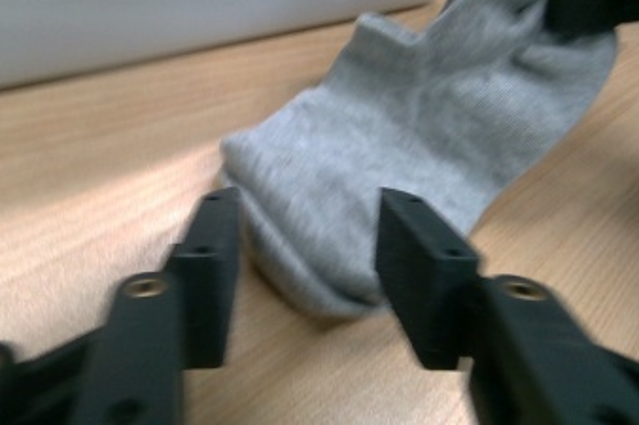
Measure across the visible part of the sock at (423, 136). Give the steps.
Real size ~ 7.9 cm
Opposite edges: (345, 49), (486, 206)
Size in the image = sqrt((486 - 345)**2 + (206 - 49)**2) = 211 px
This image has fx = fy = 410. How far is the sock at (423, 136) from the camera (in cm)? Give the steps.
Distance from the camera = focal length * real size / size in the image = 410 * 7.9 / 211 = 15.4 cm
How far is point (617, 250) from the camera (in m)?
0.169
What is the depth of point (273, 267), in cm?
9.9
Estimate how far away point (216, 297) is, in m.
0.072
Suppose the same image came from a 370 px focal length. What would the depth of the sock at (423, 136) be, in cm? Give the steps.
Distance from the camera = focal length * real size / size in the image = 370 * 7.9 / 211 = 13.9 cm
